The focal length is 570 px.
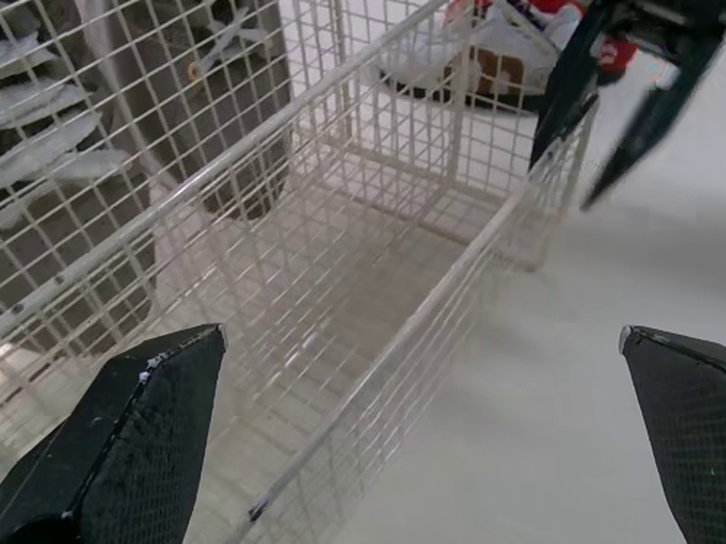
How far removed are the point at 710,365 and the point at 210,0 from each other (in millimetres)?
226

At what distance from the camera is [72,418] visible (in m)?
0.065

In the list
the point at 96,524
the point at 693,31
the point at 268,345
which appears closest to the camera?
the point at 96,524

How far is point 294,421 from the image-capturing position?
256mm

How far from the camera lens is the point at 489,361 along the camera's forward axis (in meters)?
0.270

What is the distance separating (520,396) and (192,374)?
7.88 inches

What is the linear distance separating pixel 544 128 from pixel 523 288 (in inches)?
3.78

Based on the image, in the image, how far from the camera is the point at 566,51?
0.226 m

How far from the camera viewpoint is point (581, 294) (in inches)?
11.61

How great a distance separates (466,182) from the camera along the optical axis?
1.188 feet

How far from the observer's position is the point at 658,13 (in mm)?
211

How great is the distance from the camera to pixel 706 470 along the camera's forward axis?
0.244 ft

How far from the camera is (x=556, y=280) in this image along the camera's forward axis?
0.303 m

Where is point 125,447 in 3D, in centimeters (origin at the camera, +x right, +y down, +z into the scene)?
(-2.6, 1.9, 6.3)

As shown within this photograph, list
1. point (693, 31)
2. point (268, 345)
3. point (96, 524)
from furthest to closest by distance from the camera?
point (268, 345)
point (693, 31)
point (96, 524)

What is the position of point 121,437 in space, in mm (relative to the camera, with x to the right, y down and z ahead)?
(-26, 18, 62)

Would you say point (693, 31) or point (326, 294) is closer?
point (693, 31)

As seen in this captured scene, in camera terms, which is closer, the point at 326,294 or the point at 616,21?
the point at 616,21

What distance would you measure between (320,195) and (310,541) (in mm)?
212

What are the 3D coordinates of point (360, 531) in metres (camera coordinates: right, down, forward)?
(-0.001, 0.102, 0.220)

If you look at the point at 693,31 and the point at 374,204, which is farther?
the point at 374,204

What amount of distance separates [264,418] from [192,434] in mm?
179

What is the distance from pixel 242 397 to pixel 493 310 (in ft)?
0.432
